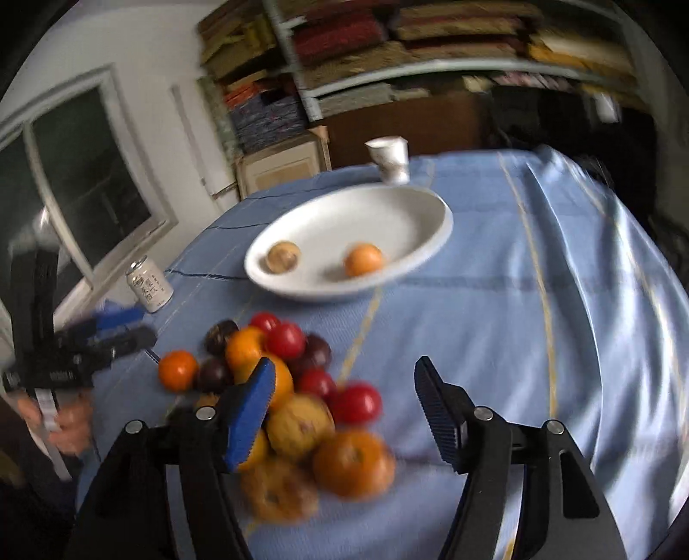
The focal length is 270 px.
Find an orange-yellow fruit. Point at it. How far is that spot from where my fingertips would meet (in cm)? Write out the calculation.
Where the fingertips would meet: pixel (348, 367), depth ≈ 12.9 cm
Orange-yellow fruit: pixel (364, 259), depth ≈ 25.0 cm
Ahead = object depth - fingertip depth = 25.0 - 12.9 = 12.1 cm
Right of the fingertips ≈ 1.6 cm
Down from the fingertips ≈ -6.9 cm
Total distance = sqrt(ahead^2 + right^2 + down^2) = sqrt(12.1^2 + 1.6^2 + (-6.9)^2) = 14.0 cm
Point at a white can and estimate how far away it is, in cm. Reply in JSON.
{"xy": [147, 281], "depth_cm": 35.4}
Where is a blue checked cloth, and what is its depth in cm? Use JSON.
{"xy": [549, 306], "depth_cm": 18.0}
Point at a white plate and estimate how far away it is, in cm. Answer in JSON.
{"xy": [408, 222], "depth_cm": 33.6}
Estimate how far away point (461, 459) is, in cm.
6.2
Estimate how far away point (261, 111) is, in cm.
132.5
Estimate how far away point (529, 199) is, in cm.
31.3
